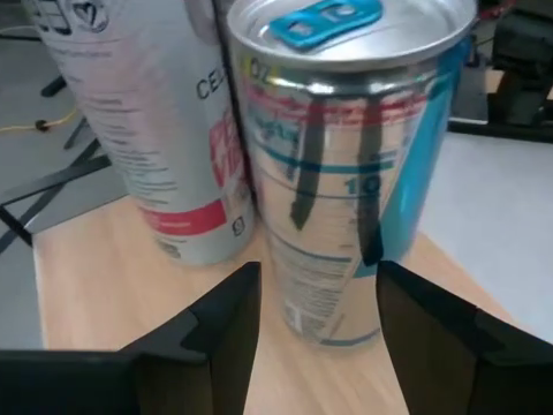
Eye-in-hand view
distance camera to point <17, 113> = 2.2 m.
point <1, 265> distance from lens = 1.5 m.
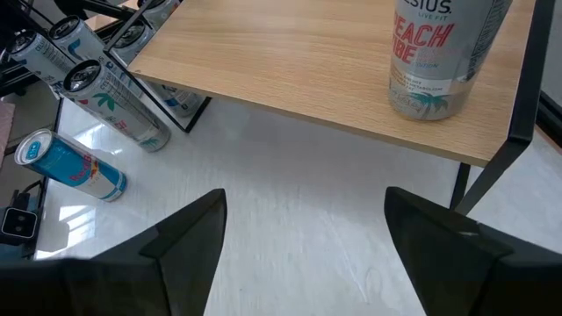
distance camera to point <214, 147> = 0.5 m.
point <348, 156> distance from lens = 0.4 m.
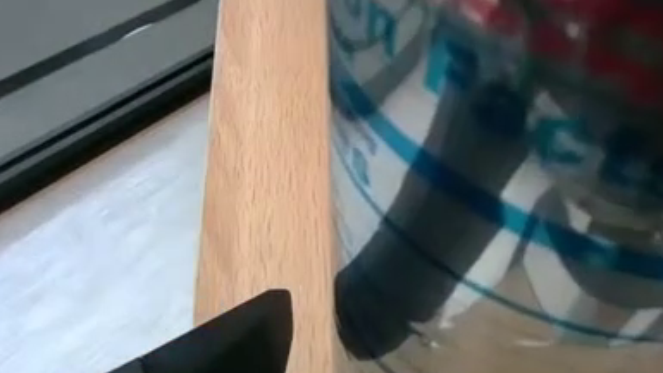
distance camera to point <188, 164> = 0.4 m.
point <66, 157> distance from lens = 0.4 m.
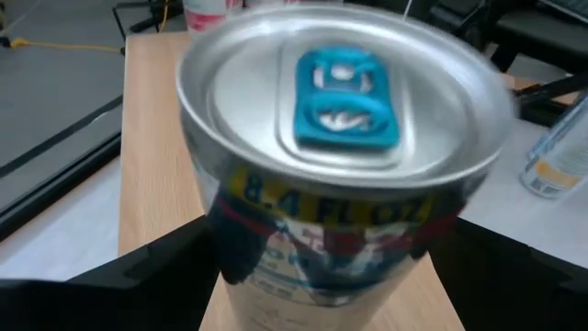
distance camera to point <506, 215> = 0.4 m.
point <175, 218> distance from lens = 0.2 m.
